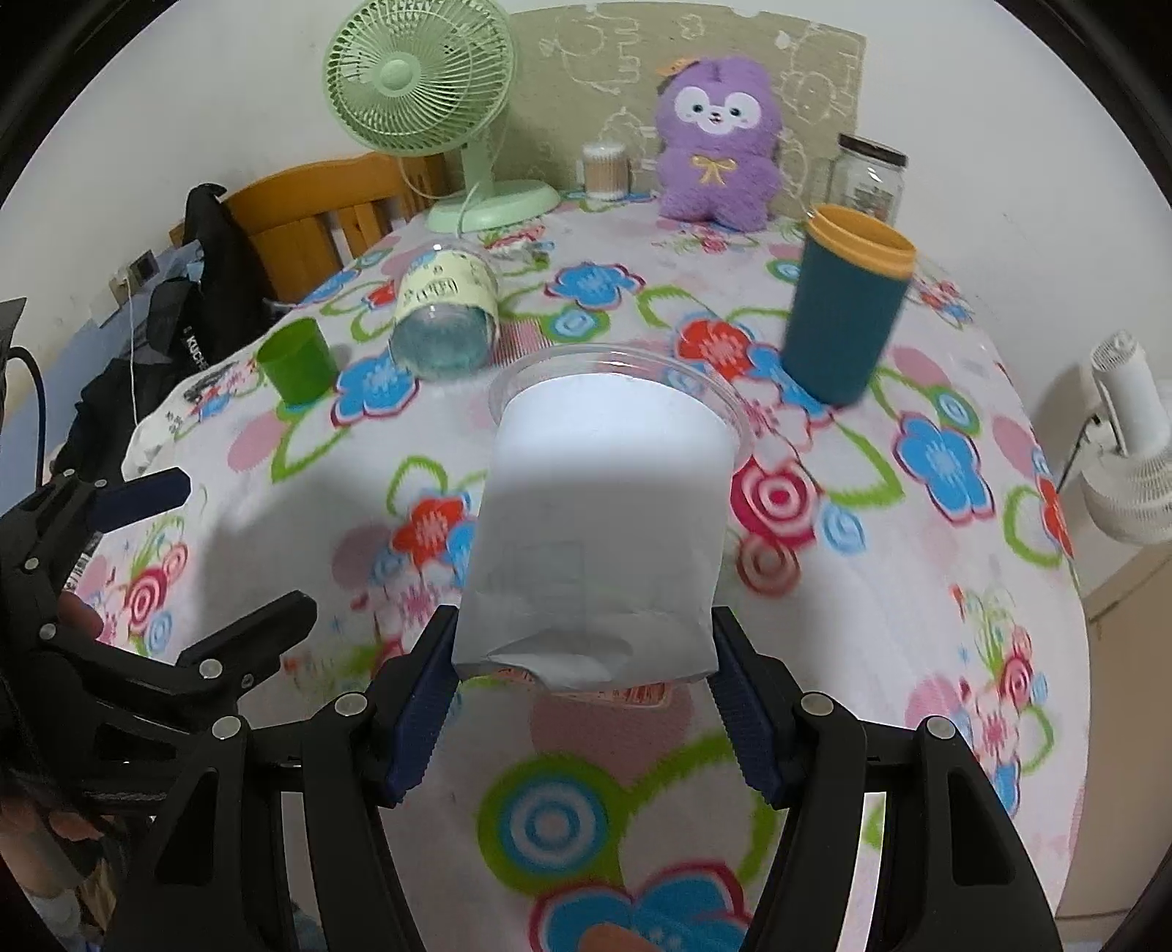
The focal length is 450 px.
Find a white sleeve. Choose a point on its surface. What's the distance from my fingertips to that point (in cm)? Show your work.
Where the fingertips would meet: pixel (586, 623), depth ~ 12.9 cm
White sleeve: pixel (601, 528), depth ~ 9.5 cm
Ahead = object depth - fingertip depth = 9.5 - 12.9 = -3.4 cm
Right of the fingertips ~ 0.3 cm
Down from the fingertips ~ -3.0 cm
Straight-line distance = sqrt(ahead**2 + right**2 + down**2) = sqrt((-3.4)**2 + 0.3**2 + (-3.0)**2) = 4.5 cm
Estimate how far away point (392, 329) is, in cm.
22.8
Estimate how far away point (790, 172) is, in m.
0.40
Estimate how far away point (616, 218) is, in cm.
43.1
